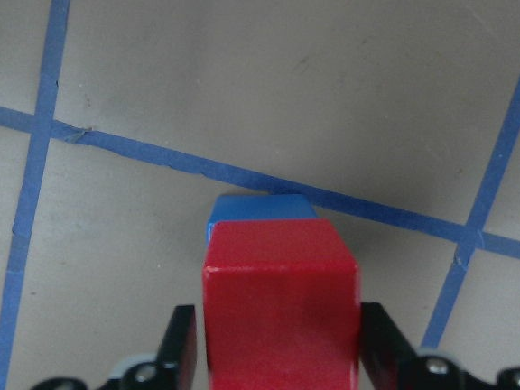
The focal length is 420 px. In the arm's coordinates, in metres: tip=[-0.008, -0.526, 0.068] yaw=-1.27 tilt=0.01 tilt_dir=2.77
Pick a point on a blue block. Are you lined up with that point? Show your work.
Blue block: pixel (273, 207)
Where the gripper would land: (276, 324)
Error right in the image ~ 0.002 m
Error up in the image ~ 0.037 m
Image right, in the arm's axes = (cos(yaw), sin(yaw)) = (cos(-1.27), sin(-1.27)) = (0.296, -0.955)
Image up, in the arm's axes = (-sin(yaw), cos(yaw)) = (0.955, 0.296)
Move = error right * image right + error up * image up = 0.002 * (0.296, -0.955) + 0.037 * (0.955, 0.296) = (0.036, 0.009) m
Goal = tip + move = (-0.008, -0.526) + (0.036, 0.009) = (0.028, -0.517) m
Length of the move = sqrt(0.036**2 + 0.009**2) = 0.037 m
Lined up (within 0.02 m)? 0.037 >= 0.02, so no
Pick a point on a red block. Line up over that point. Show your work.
Red block: pixel (283, 277)
Where the gripper would land: (276, 324)
Error right in the image ~ 0.001 m
Error up in the image ~ 0.029 m
Image right, in the arm's axes = (cos(yaw), sin(yaw)) = (cos(-1.27), sin(-1.27)) = (0.296, -0.955)
Image up, in the arm's axes = (-sin(yaw), cos(yaw)) = (0.955, 0.296)
Move = error right * image right + error up * image up = 0.001 * (0.296, -0.955) + 0.029 * (0.955, 0.296) = (0.028, 0.008) m
Goal = tip + move = (-0.008, -0.526) + (0.028, 0.008) = (0.020, -0.518) m
Length of the move = sqrt(0.028**2 + 0.008**2) = 0.029 m
Lined up before moving (within 0.02 m)? 0.029 >= 0.02, so no
